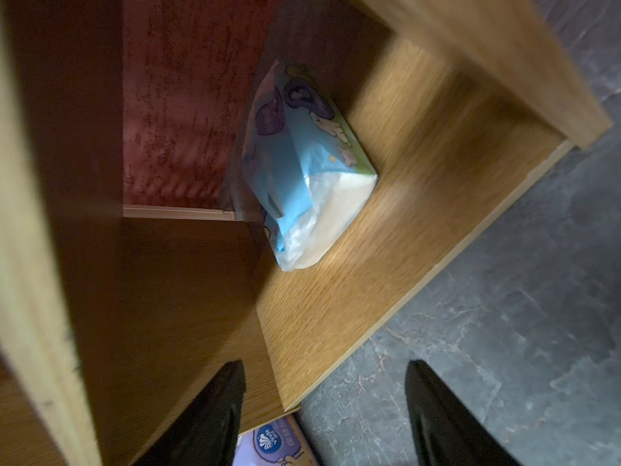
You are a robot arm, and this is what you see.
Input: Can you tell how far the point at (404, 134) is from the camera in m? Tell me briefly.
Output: Roughly 0.149 m from the viewpoint.
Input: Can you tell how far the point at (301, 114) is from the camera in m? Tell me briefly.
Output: Roughly 0.168 m from the viewpoint.
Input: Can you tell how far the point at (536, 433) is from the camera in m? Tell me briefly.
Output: Roughly 0.115 m from the viewpoint.
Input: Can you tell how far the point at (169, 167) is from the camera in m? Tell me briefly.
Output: Roughly 0.537 m from the viewpoint.
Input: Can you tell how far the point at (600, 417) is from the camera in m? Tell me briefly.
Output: Roughly 0.098 m from the viewpoint.
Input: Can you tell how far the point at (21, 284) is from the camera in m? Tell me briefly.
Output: Roughly 0.054 m from the viewpoint.
